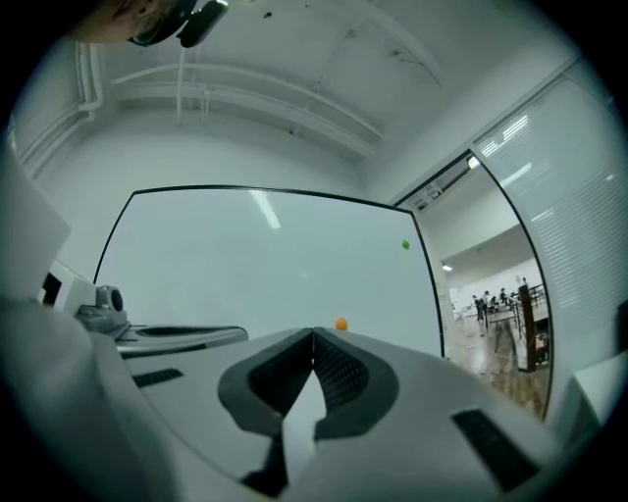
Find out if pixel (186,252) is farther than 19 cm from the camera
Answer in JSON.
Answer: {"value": true}
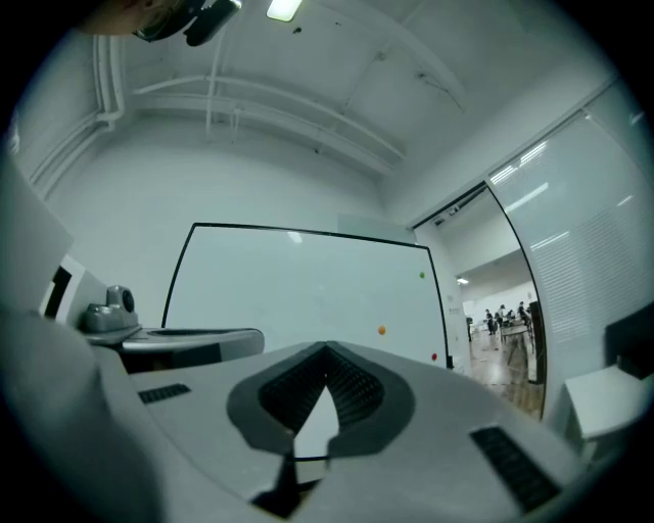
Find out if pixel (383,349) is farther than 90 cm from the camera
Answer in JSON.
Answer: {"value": false}
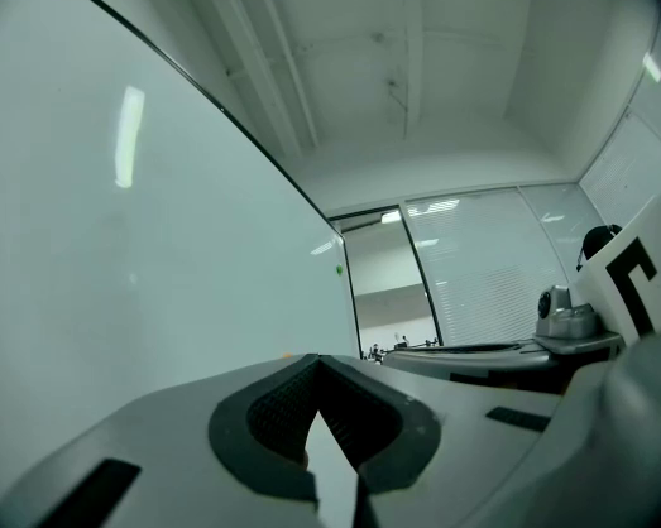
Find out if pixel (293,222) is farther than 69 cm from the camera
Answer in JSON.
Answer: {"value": false}
